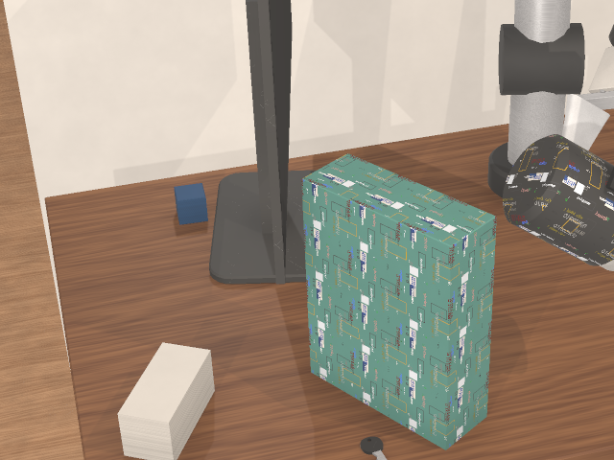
Under 190 centimetres from the camera, the block at x=166, y=402? True or false?
Answer: True
distance camera the spot at pixel x=494, y=314
Roughly is fine. Don't use digits.
Answer: One hundred twenty-five centimetres
Need to know the nearer one: the key at x=373, y=447 or the cube at x=191, y=203.
Answer: The key
Which is at a greater distance from the camera, the monitor at x=239, y=191 or the spot at pixel x=597, y=204?
Answer: The monitor at x=239, y=191
Estimate the distance from the camera to the spot at pixel x=403, y=292. Roughly is fine. Don't use digits.
Answer: One hundred four centimetres
How much further from the lens than the spot at pixel x=447, y=229 is the spot at pixel x=600, y=154? Roughly is fine. Don't use digits.
Answer: Fifty-two centimetres
